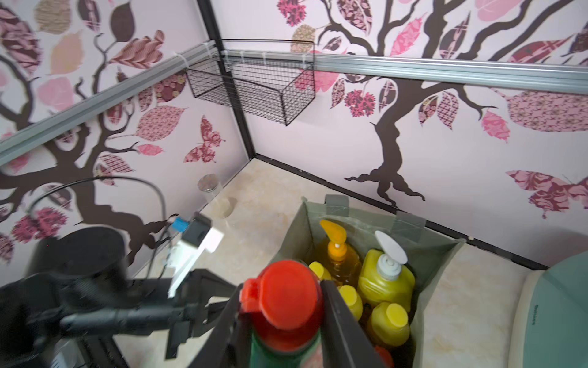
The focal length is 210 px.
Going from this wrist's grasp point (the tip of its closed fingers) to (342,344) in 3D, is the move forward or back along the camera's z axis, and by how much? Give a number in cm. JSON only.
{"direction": "back", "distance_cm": 3.4}

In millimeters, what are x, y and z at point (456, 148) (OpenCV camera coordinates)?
(414, -63, 499)

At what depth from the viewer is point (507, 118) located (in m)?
0.413

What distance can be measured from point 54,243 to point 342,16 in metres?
0.584

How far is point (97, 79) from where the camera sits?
48.8 cm

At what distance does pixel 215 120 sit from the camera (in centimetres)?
78.5

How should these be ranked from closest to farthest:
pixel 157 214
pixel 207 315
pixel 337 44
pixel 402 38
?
pixel 207 315 < pixel 402 38 < pixel 337 44 < pixel 157 214

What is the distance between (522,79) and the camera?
34.4cm

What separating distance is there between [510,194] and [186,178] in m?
0.946

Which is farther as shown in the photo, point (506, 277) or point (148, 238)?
point (148, 238)

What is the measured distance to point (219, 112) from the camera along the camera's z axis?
787 millimetres

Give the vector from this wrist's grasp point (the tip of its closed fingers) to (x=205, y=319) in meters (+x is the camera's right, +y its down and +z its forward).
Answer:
(-0.110, 0.129, 0.183)

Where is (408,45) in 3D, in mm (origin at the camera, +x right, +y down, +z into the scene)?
(250, -251, 422)

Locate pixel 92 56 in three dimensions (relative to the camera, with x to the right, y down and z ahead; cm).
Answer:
(-44.4, -25.5, 46.8)

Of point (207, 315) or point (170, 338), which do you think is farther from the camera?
point (207, 315)

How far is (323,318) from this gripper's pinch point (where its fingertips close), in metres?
0.020

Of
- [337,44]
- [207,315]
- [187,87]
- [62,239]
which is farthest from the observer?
[187,87]

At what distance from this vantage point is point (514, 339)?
1.388ft

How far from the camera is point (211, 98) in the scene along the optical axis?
0.732 metres

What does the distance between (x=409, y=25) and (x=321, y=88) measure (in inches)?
9.73

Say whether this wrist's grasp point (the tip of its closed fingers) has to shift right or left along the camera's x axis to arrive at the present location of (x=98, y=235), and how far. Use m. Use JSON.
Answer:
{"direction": "left", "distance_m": 0.205}

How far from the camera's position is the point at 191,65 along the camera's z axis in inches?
24.75

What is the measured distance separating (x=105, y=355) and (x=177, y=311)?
1.655ft

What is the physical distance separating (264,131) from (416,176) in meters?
0.566

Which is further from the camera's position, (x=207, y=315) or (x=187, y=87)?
(x=187, y=87)

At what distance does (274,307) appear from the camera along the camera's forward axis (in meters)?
0.071

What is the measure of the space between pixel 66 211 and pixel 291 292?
0.714 meters
